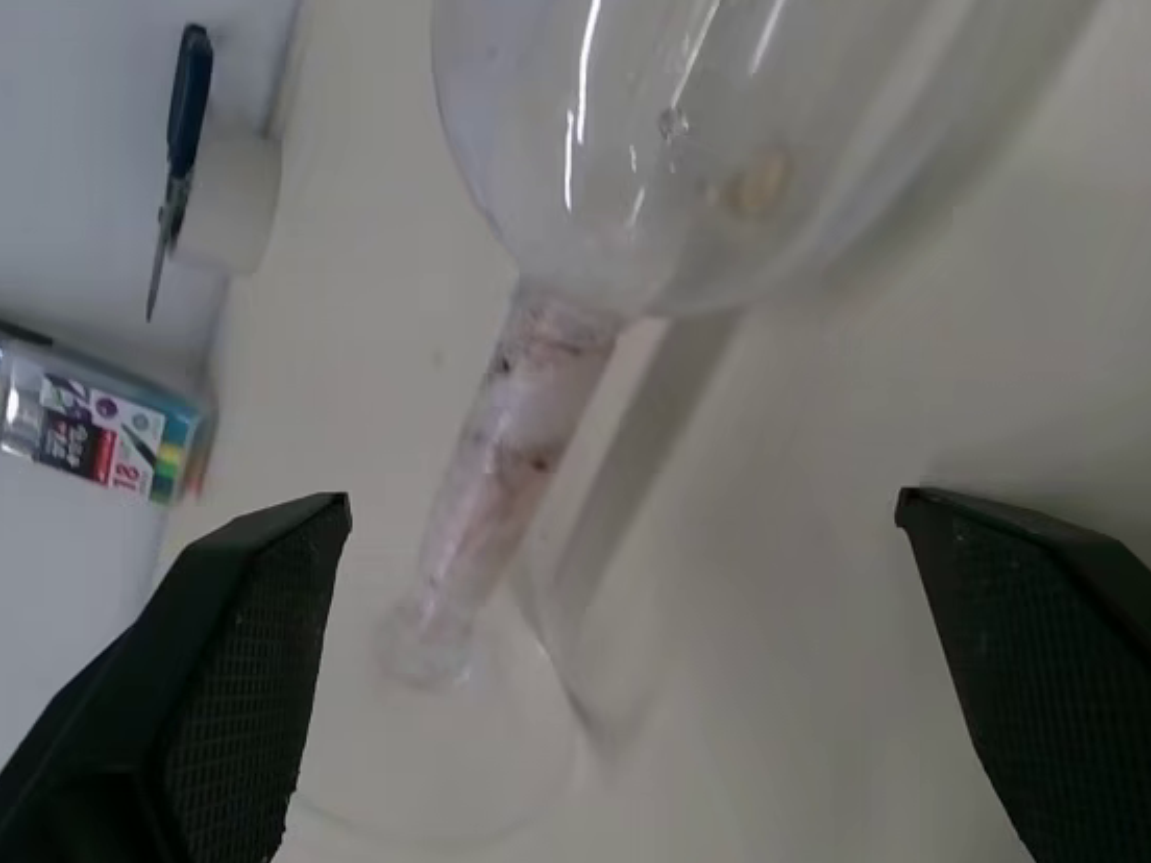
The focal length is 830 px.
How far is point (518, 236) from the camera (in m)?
0.12
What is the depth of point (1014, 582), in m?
0.08
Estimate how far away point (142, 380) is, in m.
0.51
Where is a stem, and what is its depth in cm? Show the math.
Location: (555, 347)
Edge pixels: (447, 473), (537, 508)
Span in pixels = sqrt((537 - 447)^2 + (508 - 473)^2) = 97 px
Actual span ≈ 1.6 cm
Distance from the camera = focal length * actual span / span in pixels = 830 * 1.6 / 97 = 13.7 cm
